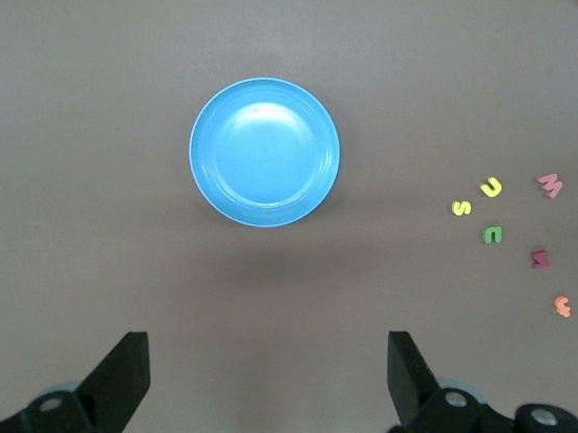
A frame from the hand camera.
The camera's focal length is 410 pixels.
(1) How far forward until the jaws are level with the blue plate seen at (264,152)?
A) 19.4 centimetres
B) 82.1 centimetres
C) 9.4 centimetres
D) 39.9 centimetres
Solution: D
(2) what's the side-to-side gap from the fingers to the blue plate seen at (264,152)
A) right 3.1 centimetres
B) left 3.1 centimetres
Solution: B
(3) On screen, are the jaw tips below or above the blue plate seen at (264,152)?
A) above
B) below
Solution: B
